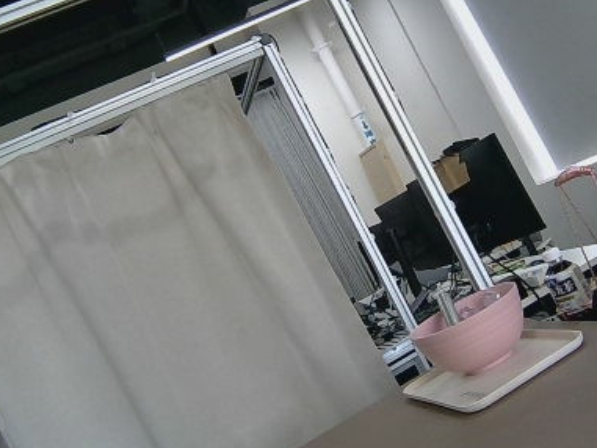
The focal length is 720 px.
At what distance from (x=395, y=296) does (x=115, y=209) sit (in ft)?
2.470

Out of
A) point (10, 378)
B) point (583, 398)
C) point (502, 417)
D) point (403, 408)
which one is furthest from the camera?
point (10, 378)

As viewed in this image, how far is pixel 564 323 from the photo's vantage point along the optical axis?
1131 mm

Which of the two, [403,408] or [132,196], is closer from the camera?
[403,408]

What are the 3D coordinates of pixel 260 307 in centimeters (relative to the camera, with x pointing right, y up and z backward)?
(-9.3, -21.1, -183.8)

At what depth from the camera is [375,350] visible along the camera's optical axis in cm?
186.0

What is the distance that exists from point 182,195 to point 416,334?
2.806ft

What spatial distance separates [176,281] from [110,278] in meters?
0.156

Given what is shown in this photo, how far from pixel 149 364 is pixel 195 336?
0.124 metres

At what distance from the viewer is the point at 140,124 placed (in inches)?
74.35

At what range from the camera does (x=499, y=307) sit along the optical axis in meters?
1.080

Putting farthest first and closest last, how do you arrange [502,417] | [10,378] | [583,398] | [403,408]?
1. [10,378]
2. [403,408]
3. [502,417]
4. [583,398]

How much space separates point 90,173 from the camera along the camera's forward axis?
6.086ft

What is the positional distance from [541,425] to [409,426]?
284 millimetres

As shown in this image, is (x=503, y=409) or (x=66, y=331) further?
(x=66, y=331)

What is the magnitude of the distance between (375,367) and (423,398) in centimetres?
72.3

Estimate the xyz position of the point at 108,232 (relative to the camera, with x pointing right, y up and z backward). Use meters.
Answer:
(-0.466, -0.021, -1.833)

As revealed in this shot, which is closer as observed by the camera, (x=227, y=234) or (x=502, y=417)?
(x=502, y=417)

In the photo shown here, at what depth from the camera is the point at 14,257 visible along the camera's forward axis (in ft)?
5.913

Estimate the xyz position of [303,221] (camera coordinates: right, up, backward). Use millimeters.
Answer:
(13, 6, -1885)

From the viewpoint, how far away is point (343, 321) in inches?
72.48

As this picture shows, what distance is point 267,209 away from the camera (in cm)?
187.7

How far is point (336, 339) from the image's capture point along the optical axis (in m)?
1.828
